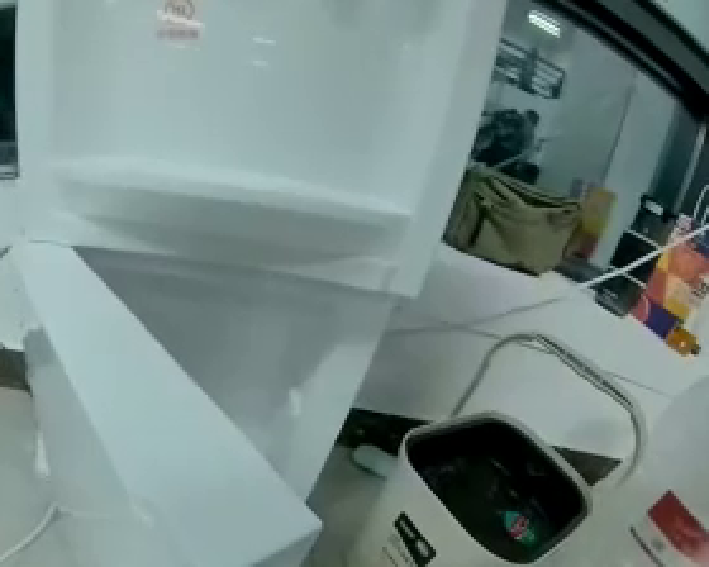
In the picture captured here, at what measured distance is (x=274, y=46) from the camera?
24.6cm

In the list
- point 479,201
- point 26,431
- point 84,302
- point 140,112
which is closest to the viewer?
point 84,302

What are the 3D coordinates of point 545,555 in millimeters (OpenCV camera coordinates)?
(211, 245, 327)

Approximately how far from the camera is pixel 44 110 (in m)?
0.196

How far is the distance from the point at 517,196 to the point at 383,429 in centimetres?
48.2

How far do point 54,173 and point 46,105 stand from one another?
0.151ft

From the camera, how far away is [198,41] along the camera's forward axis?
0.764 feet

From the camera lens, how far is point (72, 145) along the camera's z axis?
21.6 cm

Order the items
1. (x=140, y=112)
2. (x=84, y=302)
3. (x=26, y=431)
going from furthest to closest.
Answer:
(x=26, y=431)
(x=140, y=112)
(x=84, y=302)

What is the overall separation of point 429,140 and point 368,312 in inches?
5.80

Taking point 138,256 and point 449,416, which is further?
point 449,416

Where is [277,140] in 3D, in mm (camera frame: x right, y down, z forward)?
(-48, -100, 267)

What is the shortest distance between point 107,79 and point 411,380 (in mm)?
626

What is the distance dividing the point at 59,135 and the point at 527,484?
671mm

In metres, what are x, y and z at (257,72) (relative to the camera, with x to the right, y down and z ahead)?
(-0.055, -0.143, 0.250)

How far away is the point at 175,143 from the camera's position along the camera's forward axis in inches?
9.79

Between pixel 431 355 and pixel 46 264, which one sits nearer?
pixel 46 264

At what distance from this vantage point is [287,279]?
31.0cm

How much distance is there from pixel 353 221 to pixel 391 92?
3.78 inches

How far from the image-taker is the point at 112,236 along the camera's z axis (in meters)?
0.231

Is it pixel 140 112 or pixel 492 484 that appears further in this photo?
pixel 492 484

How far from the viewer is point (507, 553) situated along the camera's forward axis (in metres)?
0.409

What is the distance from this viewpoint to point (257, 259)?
0.266 metres
